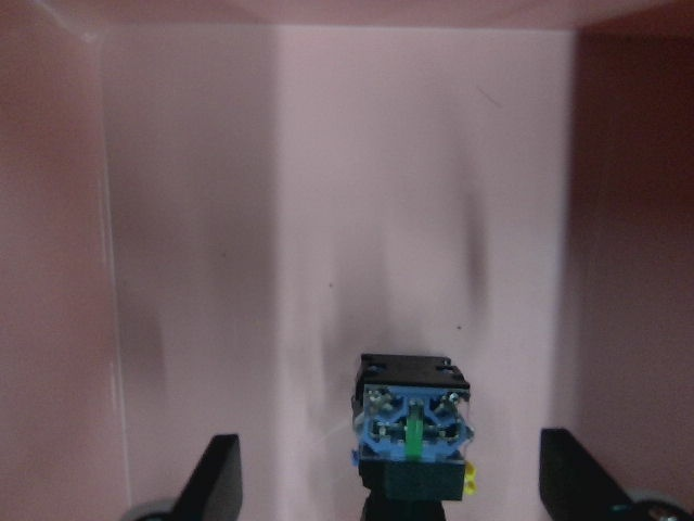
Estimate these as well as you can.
Compared with the button seen at x=413, y=429, is the pink bin seen at x=64, y=271 further right or left in the photo? -> Left
As the frame is displayed, does the button seen at x=413, y=429 sit down or up from the pink bin seen at x=64, y=271? -> Down
